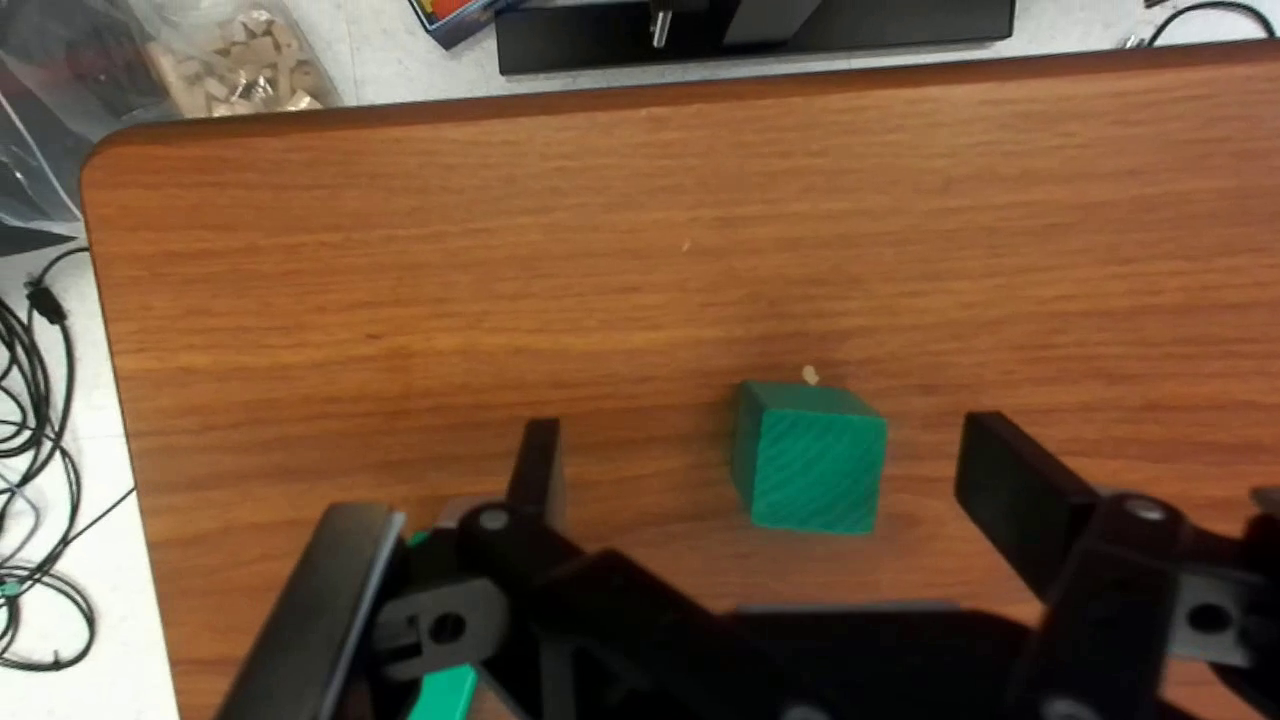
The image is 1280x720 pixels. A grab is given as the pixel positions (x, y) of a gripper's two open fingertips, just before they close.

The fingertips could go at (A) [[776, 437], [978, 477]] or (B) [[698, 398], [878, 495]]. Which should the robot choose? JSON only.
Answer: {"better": "B", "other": "finger_hits_object"}

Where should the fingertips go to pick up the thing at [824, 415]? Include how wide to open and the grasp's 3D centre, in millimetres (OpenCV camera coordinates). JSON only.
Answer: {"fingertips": [[696, 434], [884, 446]], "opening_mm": 51, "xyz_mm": [40, 21, 197]}

